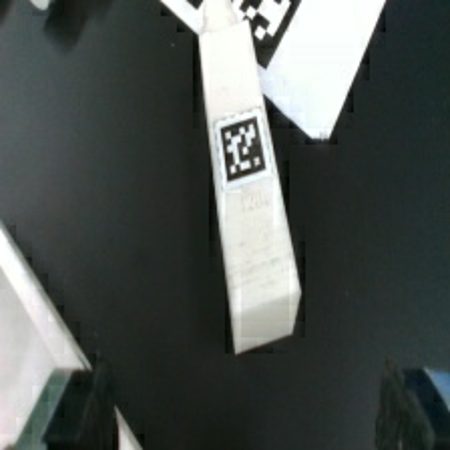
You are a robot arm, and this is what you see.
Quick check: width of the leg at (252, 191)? The estimated width of the leg at (252, 191) is 1.2in.
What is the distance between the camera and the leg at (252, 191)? The leg at (252, 191) has a depth from the camera of 6.0in.
